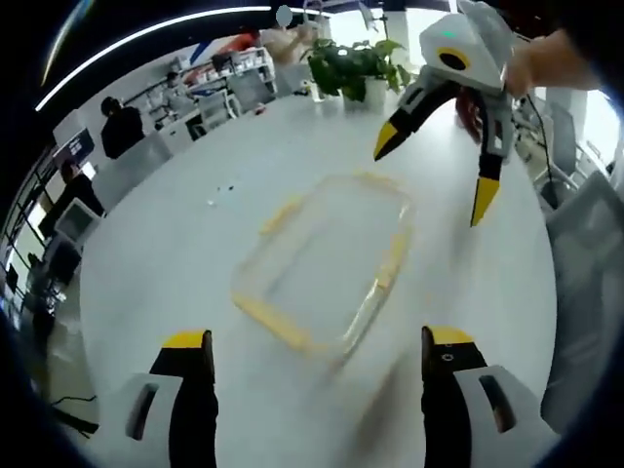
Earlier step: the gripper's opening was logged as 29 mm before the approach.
how far between the spot at pixel [461, 159] and the white table near [175, 263]
Answer in a sentence. Answer: I'd say 57.1 cm.
Which is nearer to us in this shot, the spot at pixel [413, 144] or the spot at pixel [191, 279]? Answer in a sentence. Answer: I'd say the spot at pixel [191, 279].
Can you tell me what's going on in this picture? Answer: A wide-angle view from a gripper shows a clear rectangular object with yellowish patches along its edges on a white table, with another hand-held gripper nearby and an office in the background.
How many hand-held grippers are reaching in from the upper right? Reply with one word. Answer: One
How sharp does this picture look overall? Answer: Rather soft and blurry
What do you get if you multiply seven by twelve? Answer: Seven multiplied by twelve is 84.
distance from camera to the white table near [175, 263]? Tell me briefly. Answer: Depth: 26.6 cm.
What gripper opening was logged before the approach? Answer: The logged gripper opening was 29 mm.
